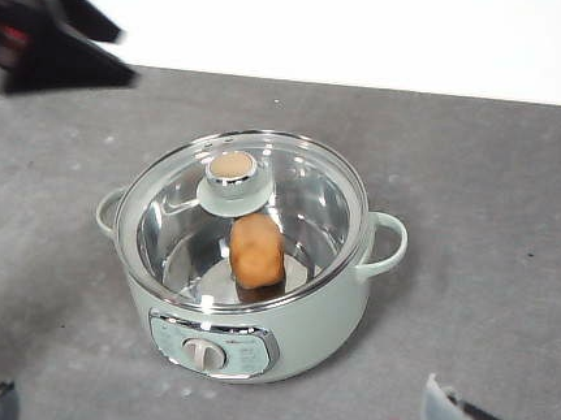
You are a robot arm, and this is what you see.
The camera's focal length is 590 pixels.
Query: Which way to the pot at (x=249, y=315) from the tool tip, left or right?
Result: right
Query: Which way to the potato at (x=258, y=250) from the tool tip, left or right?
Result: right
Query: Which way to the seated lid at (x=245, y=223) from the tool tip, left or right?
Result: right
Query: Compute the distance along the gripper's forward axis from the finger tips to the pot at (x=249, y=315). Give it in inches.
Result: around 12.8 inches
Query: how far ahead along the gripper direction is the seated lid at (x=245, y=223)
Give it in inches.
Result: around 17.1 inches
